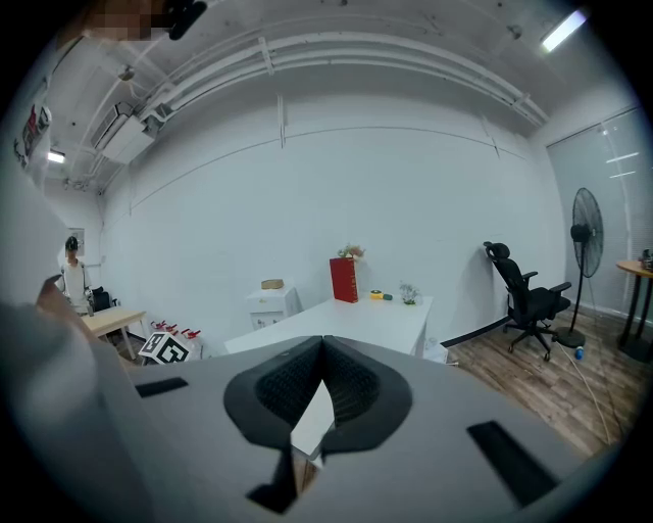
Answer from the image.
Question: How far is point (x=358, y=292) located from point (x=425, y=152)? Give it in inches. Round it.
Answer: 59 in

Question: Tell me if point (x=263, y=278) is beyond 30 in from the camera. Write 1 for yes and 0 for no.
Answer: 1

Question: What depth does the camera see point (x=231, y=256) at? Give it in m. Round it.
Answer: 1.30 m

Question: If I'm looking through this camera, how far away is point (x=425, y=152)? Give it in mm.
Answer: 1170 mm

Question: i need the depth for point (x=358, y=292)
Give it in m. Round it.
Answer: 1.12 m

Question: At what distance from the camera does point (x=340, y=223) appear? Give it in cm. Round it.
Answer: 124 cm

